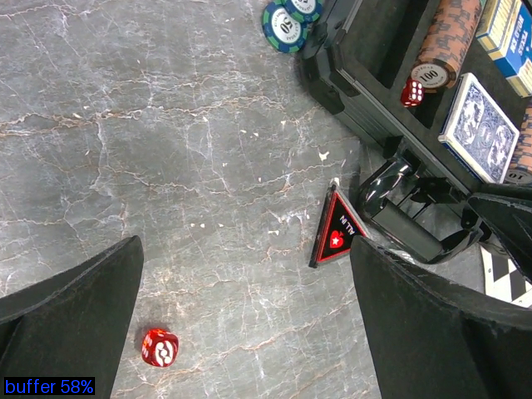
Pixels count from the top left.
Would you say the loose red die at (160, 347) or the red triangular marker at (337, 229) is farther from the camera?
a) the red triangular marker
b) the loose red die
a
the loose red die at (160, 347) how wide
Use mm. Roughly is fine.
22 millimetres
